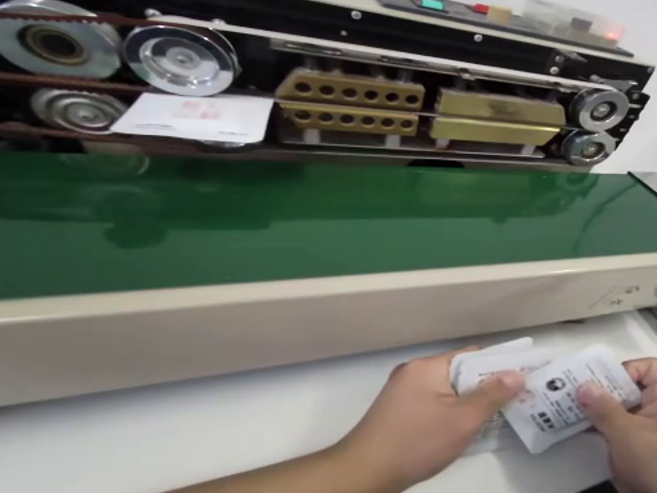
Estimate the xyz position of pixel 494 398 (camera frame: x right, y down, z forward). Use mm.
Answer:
(94, 122, 246)

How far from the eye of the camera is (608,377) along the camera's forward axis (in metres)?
0.241

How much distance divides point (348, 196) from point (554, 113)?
200mm

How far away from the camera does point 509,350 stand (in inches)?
10.66

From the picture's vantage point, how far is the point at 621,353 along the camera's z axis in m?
0.333

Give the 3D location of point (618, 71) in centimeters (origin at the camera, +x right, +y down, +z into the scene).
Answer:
(24.8, -21.3, 31.4)

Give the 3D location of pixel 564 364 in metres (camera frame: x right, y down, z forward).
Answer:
(0.146, 0.105, 0.251)

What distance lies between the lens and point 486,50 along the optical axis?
0.326m

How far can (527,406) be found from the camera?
0.862ft

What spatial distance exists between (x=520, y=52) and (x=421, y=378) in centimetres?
33.7

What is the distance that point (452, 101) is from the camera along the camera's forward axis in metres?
0.303

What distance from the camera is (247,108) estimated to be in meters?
0.293

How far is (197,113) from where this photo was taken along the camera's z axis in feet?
0.917

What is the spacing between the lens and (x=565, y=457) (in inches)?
10.26
